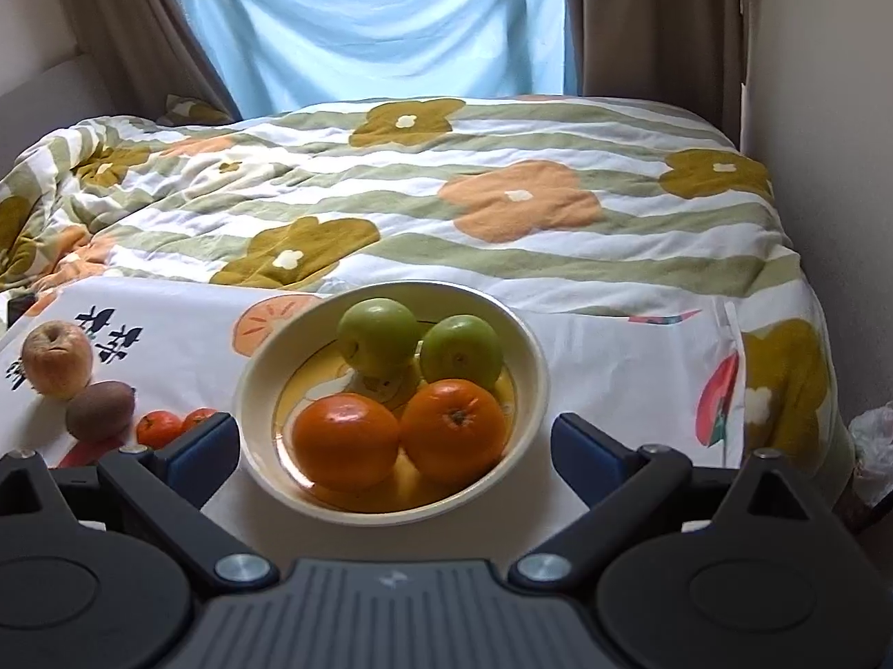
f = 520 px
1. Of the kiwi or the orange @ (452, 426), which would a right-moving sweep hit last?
the orange
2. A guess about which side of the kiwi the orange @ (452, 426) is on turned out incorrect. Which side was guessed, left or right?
left
